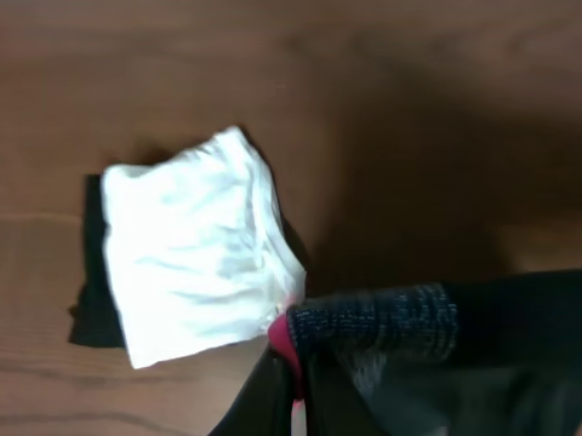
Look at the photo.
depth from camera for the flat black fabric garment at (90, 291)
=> 43.8 centimetres
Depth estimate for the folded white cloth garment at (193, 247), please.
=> 42.0 centimetres
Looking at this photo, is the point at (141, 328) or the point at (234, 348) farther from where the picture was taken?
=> the point at (234, 348)
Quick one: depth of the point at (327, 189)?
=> 49.1 centimetres
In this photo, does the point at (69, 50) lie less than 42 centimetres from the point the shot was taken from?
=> no
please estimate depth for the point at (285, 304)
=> 43.9 centimetres
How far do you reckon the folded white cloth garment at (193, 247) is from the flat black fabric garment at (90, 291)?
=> 13.0 centimetres
